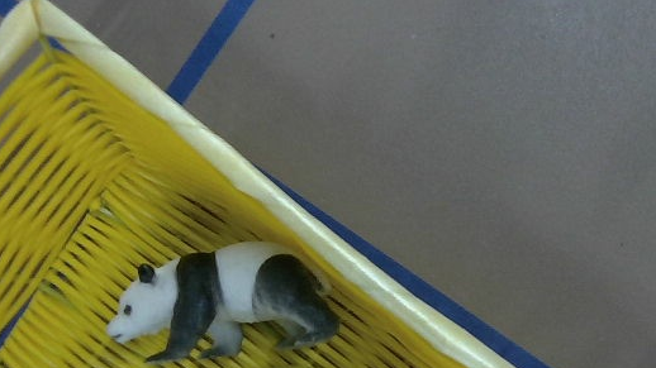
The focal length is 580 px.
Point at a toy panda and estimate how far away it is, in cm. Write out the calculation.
Position in the image: (253, 282)
Endpoints: (118, 312), (327, 288)
Size in pixels = √((327 - 118)² + (312 - 288)²) = 210 px
Actual size ≈ 8.1 cm
Distance from the camera = focal length · actual size / size in pixels = 580 · 8.1 / 210 = 22.4 cm
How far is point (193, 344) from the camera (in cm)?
22.0
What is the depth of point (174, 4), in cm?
26.2
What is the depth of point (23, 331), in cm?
25.5
